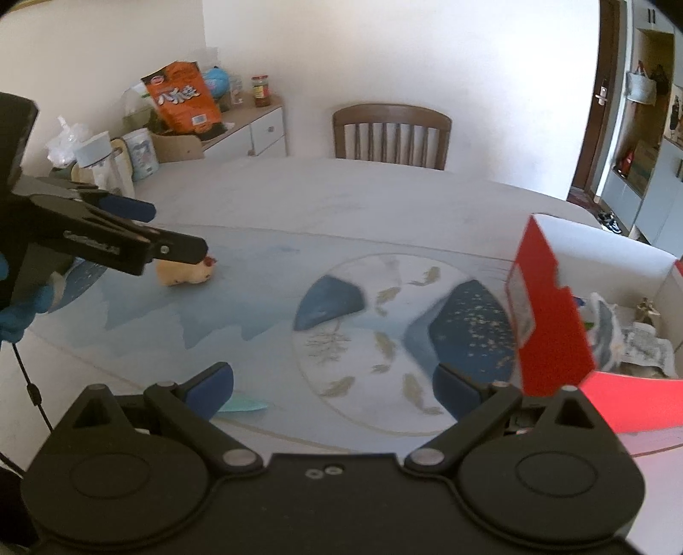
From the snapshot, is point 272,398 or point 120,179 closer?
point 272,398

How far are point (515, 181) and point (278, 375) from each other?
1.319m

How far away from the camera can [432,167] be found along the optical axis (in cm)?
117.0

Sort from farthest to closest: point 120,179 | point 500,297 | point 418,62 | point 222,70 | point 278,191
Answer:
point 222,70, point 418,62, point 278,191, point 120,179, point 500,297

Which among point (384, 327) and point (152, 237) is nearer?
point (152, 237)

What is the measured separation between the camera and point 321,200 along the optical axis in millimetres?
534

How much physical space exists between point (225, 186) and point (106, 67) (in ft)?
2.123

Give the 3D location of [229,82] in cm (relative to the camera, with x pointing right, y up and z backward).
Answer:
(-44.6, 89.8, -109.2)

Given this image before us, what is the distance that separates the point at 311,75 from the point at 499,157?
835 mm

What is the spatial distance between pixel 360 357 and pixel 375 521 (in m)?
0.270

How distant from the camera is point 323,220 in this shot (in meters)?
0.486

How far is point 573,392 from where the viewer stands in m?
0.073

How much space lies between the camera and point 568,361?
0.622 feet

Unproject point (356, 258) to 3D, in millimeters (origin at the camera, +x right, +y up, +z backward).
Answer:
(30, 44, -418)

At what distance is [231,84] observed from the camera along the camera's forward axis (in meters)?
1.109

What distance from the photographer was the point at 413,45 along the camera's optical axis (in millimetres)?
891

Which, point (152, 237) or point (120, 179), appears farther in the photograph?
point (120, 179)

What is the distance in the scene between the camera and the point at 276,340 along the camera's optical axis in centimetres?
32.3

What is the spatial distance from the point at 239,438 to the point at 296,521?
0.783 ft

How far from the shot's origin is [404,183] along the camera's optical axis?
0.580 meters

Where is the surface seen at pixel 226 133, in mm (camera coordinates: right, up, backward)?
(-325, 483, -843)

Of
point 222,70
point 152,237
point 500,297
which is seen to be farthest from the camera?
point 222,70

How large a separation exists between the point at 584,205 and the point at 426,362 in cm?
291.2
